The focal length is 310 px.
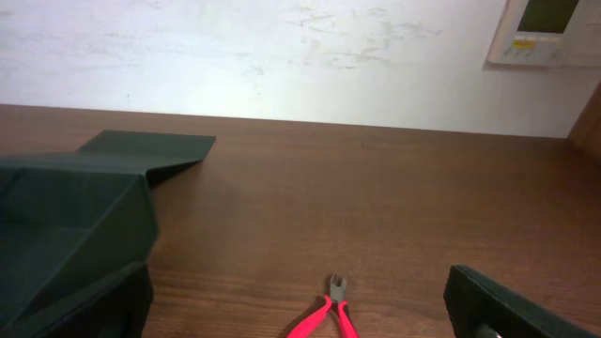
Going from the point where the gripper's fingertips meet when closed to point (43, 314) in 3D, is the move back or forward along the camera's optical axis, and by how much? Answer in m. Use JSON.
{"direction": "back", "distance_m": 0.032}

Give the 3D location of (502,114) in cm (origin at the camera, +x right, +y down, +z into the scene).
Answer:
(41.0, -10.8, 60.4)

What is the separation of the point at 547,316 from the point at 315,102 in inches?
22.43

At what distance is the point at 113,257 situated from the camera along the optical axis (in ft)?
0.84

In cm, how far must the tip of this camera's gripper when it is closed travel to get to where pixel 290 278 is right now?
21.6

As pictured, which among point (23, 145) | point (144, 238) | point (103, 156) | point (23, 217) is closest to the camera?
point (144, 238)

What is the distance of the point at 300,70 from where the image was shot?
57.6 cm

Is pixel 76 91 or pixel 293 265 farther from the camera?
pixel 76 91

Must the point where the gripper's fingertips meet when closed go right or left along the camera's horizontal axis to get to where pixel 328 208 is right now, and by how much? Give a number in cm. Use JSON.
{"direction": "right", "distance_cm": 3.9}

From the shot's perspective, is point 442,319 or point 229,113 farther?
point 229,113

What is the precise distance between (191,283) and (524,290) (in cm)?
32.7

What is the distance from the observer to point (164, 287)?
281 mm

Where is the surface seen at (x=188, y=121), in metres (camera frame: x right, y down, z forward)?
(-0.215, -0.091, 0.597)

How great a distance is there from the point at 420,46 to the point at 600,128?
1.224ft

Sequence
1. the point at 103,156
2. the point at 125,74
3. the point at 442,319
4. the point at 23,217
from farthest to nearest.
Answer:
the point at 125,74, the point at 103,156, the point at 23,217, the point at 442,319

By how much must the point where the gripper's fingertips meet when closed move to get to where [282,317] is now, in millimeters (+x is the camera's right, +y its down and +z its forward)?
(-13, 95, 167)

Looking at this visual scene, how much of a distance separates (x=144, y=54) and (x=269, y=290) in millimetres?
504

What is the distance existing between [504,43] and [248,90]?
1.523 feet

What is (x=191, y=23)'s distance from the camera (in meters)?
0.54

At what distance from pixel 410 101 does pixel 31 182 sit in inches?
23.26

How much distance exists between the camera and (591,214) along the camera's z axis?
411 millimetres

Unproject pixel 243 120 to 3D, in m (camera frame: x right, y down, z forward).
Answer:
(-0.109, -0.096, 0.617)

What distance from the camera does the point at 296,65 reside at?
0.57m

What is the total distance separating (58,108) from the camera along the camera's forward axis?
0.62m

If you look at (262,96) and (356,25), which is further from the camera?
(262,96)

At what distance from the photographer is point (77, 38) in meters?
0.55

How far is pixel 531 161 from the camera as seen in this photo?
1.750 ft
